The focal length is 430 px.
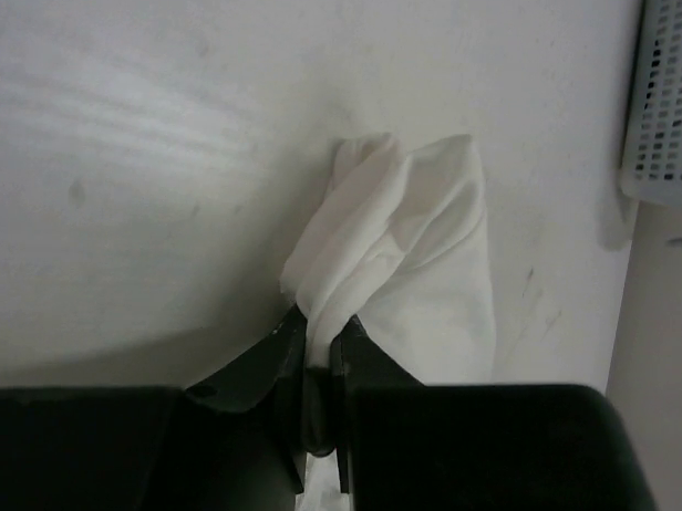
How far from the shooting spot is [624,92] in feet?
1.494

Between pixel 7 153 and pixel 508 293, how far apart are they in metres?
0.281

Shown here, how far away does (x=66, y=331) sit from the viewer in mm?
101

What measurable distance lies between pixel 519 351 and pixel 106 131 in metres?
0.315

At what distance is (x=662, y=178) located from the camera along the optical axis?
0.440 meters

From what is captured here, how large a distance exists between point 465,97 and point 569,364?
34.2 cm

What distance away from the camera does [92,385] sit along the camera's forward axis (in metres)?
0.106

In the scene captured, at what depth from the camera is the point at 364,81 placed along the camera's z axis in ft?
0.539

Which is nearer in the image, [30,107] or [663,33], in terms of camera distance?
[30,107]

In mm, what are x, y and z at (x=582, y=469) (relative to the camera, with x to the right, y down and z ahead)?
(17, 15, 30)

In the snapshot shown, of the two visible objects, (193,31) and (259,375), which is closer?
(259,375)

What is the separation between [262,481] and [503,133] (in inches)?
9.70

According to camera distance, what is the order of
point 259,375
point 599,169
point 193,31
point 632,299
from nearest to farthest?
1. point 259,375
2. point 193,31
3. point 599,169
4. point 632,299

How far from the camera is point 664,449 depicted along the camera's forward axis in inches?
23.69

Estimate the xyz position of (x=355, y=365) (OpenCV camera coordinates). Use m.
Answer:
(0.003, 0.022, 0.088)

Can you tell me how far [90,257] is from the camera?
102mm

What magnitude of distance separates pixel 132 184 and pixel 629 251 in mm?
657

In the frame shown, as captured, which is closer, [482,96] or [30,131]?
[30,131]

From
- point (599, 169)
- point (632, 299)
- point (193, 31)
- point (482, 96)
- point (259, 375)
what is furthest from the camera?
point (632, 299)

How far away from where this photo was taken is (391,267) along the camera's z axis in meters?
0.154

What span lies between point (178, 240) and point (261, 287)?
3.3 centimetres

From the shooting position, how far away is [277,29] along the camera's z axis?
0.133 meters

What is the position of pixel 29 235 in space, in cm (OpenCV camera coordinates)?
(-6.8, -0.4, 9.3)
